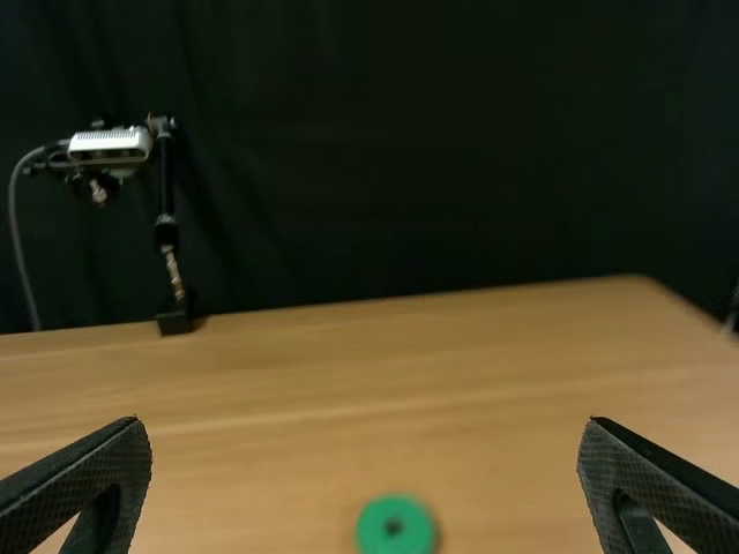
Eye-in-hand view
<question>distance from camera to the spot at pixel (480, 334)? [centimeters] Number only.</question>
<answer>58.0</answer>
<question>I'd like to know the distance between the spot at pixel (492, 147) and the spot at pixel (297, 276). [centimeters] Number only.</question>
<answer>38.1</answer>
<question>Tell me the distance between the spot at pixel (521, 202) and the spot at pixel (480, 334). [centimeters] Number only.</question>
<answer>25.5</answer>
